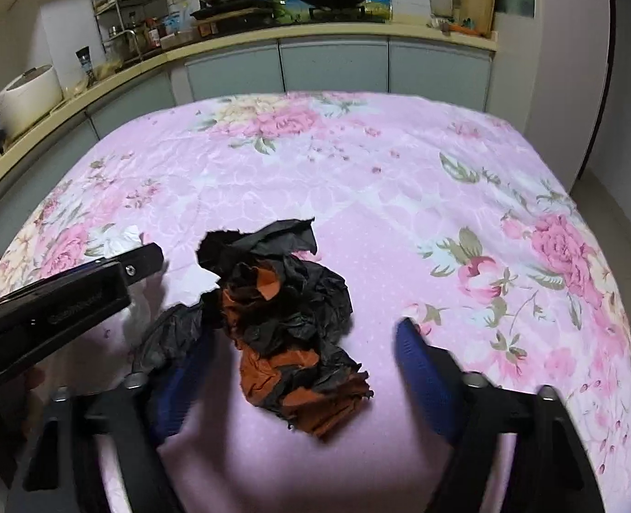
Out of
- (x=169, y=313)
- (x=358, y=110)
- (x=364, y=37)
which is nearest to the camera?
(x=169, y=313)

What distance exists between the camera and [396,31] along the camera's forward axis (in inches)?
26.06

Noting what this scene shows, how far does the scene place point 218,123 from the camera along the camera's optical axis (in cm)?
30.3

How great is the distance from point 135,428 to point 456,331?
13.6 centimetres

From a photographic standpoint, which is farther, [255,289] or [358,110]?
[358,110]

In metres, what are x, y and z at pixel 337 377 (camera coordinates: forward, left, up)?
(0.074, -0.006, -0.034)

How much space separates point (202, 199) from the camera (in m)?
0.209

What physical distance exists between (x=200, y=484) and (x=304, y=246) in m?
0.112

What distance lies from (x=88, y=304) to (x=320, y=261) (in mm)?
121

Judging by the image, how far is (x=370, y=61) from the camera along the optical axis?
754 millimetres

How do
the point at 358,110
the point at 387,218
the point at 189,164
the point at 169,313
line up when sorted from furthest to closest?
the point at 358,110 > the point at 189,164 > the point at 387,218 > the point at 169,313

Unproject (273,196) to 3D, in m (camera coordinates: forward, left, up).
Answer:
(0.203, 0.031, 0.044)

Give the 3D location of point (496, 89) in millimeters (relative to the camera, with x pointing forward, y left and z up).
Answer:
(691, -627, 565)

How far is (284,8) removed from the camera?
0.991m

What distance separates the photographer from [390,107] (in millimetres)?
302

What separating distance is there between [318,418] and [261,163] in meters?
0.209

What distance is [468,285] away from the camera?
0.456 ft

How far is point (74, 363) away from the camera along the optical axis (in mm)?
119

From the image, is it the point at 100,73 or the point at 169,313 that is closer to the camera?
the point at 169,313

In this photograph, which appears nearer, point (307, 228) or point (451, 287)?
point (307, 228)

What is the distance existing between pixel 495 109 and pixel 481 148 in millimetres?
781

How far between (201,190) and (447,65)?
94.1 centimetres

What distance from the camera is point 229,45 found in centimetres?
73.3
